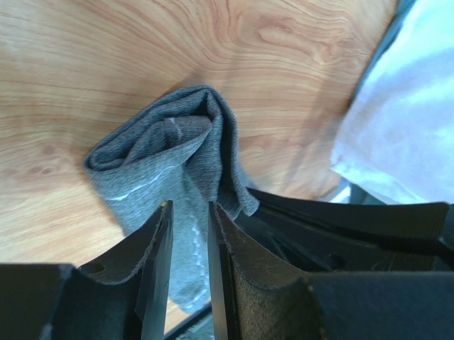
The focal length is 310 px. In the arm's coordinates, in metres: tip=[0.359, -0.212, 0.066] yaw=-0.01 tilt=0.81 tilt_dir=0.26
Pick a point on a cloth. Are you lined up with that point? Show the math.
Cloth: at (167, 159)
Where the gripper would land if lowered vertically: (149, 179)
Error right in the picture ≈ 0.011 m
Error up in the picture ≈ 0.010 m
Picture right, in the arm's axes = (cos(yaw), sin(yaw)) = (cos(-0.01), sin(-0.01)) = (1.000, -0.010)
Picture up, in the arm's axes = (-sin(yaw), cos(yaw)) = (0.010, 1.000)
Move = error right × picture right + error up × picture up = 0.011 × (1.000, -0.010) + 0.010 × (0.010, 1.000) = (0.011, 0.010) m
New position = tip + move = (0.359, -0.212) + (0.011, 0.010) = (0.370, -0.202) m
Length of the move = √(0.011² + 0.010²) = 0.015 m
Lined up (within 0.02 m)? 0.015 < 0.02, so yes
